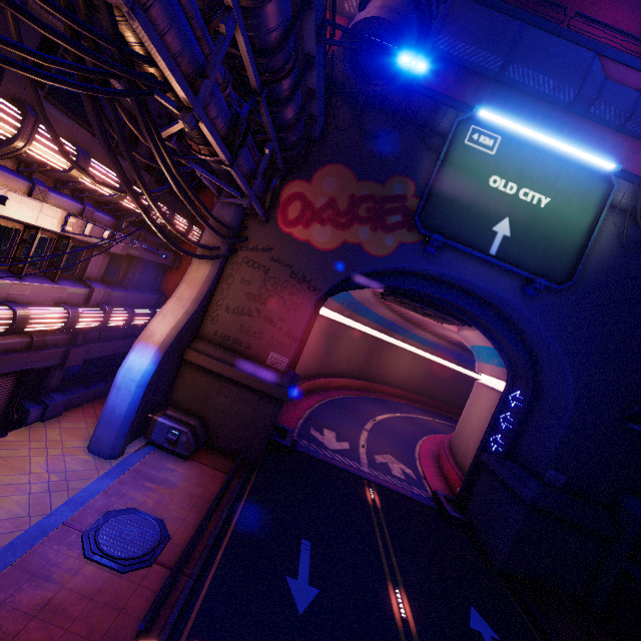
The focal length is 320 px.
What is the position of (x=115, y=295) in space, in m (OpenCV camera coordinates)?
(-8.54, -1.02, 13.36)

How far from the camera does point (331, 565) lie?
1128 centimetres

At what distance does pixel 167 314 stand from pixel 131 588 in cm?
836

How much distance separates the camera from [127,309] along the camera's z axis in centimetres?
1381

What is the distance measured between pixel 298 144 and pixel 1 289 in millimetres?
10966

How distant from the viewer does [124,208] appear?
1187 centimetres

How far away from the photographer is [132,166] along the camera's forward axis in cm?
706

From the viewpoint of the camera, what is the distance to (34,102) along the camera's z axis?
5473 mm

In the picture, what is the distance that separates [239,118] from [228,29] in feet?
7.42

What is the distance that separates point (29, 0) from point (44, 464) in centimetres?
1170

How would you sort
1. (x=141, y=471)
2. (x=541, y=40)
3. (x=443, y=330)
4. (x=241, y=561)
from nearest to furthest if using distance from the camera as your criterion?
1. (x=241, y=561)
2. (x=141, y=471)
3. (x=541, y=40)
4. (x=443, y=330)

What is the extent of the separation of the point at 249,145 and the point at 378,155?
20.1ft

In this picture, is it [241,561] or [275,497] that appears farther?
[275,497]

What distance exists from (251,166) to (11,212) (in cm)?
685

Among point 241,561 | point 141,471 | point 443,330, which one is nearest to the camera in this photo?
point 241,561

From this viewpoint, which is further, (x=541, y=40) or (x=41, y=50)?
(x=541, y=40)

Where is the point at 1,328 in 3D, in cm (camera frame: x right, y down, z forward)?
(-848, 20, 852)

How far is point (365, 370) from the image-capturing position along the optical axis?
44.8 m

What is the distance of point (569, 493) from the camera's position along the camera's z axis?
15281 millimetres

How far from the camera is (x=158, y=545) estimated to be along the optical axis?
9000mm

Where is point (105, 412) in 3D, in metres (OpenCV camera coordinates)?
(-7.68, 3.28, 11.46)

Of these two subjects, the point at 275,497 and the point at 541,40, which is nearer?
the point at 275,497

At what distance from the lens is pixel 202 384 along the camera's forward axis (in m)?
14.9
